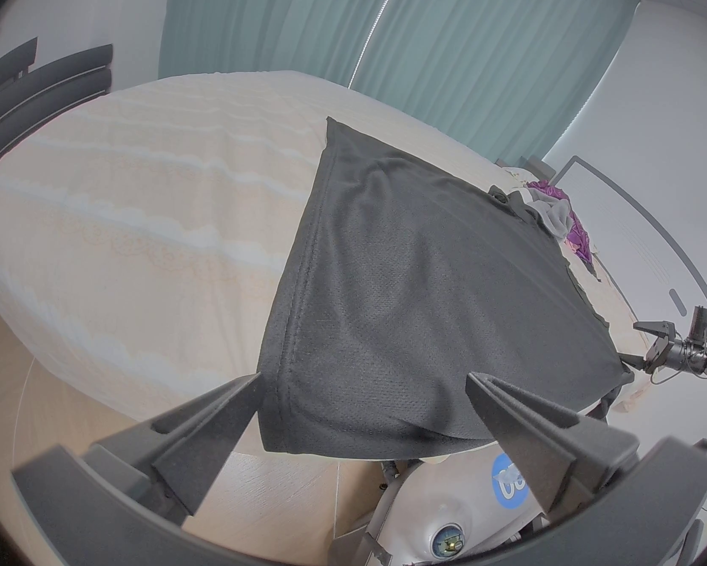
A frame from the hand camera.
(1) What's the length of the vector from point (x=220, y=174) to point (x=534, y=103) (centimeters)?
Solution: That's roughly 213.1cm.
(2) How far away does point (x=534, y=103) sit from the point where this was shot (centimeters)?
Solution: Roughly 102.7cm from the viewpoint.
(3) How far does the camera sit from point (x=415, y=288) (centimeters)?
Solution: Roughly 15.4cm.
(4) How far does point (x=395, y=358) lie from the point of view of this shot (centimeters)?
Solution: Around 11.7cm.
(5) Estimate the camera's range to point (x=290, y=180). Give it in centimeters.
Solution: The camera is 18.2cm from point (x=290, y=180).
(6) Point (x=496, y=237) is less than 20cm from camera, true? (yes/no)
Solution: no
